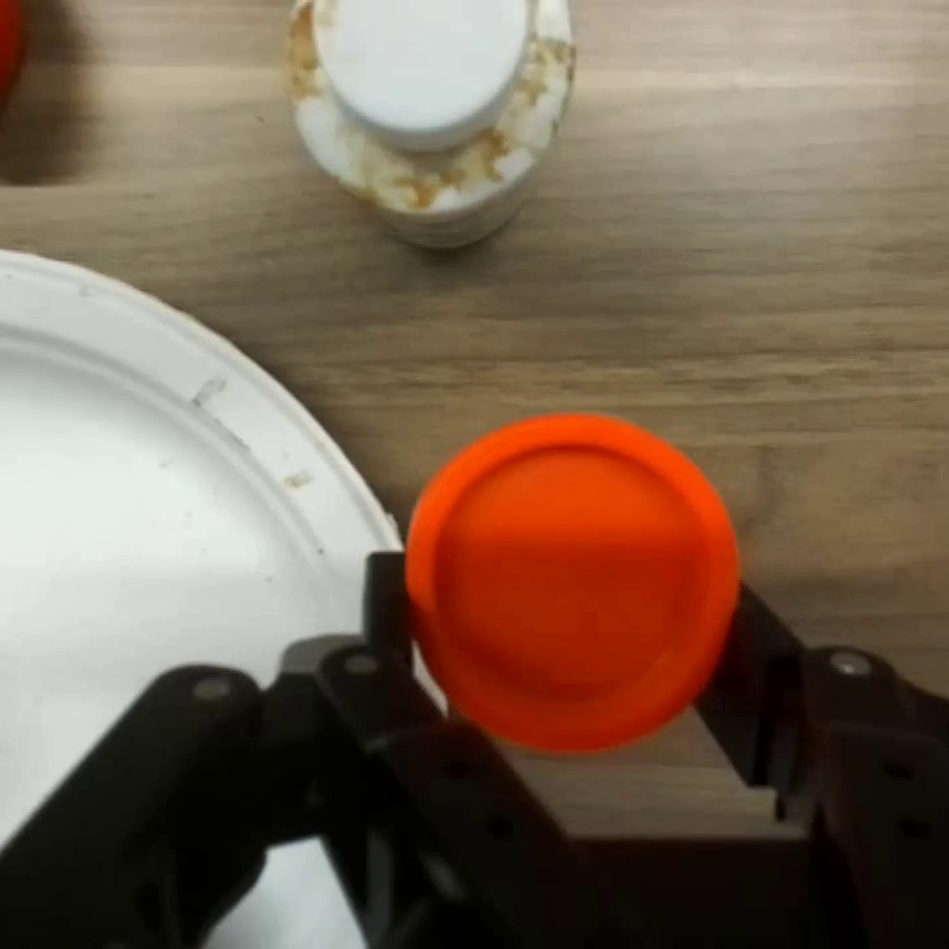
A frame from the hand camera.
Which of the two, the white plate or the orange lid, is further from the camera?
The white plate is more distant.
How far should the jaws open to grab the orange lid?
Around 5.1 cm, I'd say.
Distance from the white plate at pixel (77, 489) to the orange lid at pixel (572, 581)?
I'd say 12.9 cm.
